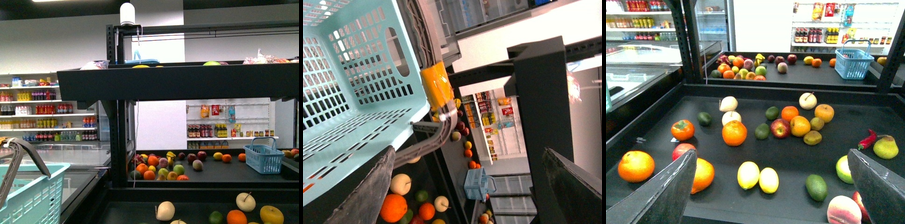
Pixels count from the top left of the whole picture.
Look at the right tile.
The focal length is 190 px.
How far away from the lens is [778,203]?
518 millimetres

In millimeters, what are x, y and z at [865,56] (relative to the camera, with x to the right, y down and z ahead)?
(820, -432, 1370)

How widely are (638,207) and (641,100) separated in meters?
0.881

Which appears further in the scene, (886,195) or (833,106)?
(833,106)

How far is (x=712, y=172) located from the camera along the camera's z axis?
21.95 inches

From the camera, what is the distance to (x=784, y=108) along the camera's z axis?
2.785 feet

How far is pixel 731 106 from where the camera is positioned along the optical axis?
0.930 m

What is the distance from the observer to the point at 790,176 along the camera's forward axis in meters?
0.595

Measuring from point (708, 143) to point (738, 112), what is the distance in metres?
0.265

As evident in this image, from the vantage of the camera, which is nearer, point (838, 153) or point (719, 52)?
point (838, 153)

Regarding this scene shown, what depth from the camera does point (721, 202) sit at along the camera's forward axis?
1.715 feet

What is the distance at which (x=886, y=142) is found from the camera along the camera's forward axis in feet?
2.059

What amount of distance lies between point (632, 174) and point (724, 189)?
0.269 meters

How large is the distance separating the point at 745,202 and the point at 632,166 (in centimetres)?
34.5

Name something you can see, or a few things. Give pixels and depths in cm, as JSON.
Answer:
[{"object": "green avocado", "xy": [816, 187], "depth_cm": 51.4}, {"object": "blue basket", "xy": [853, 63], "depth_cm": 128.2}, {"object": "red chilli", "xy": [866, 140], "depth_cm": 69.9}]

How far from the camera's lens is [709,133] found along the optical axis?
791mm

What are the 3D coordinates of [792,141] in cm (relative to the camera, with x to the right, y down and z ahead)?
(14.8, 10.8, 74.6)

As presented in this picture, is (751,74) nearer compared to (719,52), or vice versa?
(751,74)
